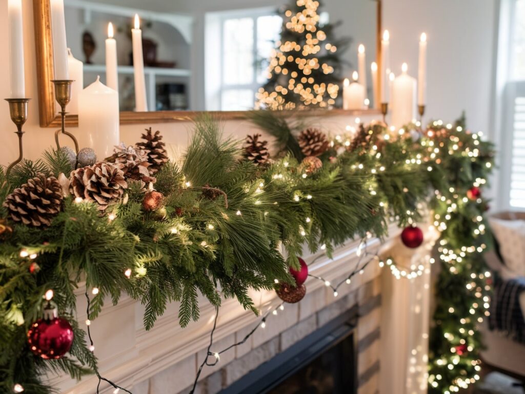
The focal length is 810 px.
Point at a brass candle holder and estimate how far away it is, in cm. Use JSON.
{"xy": [18, 121], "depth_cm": 124.2}
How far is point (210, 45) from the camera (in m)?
1.803
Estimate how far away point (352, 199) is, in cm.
169.5
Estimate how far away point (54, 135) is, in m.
1.417
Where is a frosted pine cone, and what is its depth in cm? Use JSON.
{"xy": [36, 201], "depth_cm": 115.7}
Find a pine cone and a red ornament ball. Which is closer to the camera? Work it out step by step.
Pine cone: pixel (99, 183), depth ≈ 121.2 cm
Red ornament ball: pixel (50, 336), depth ≈ 107.6 cm
Comparison: 107.6 < 121.2
Closer to the camera: red ornament ball
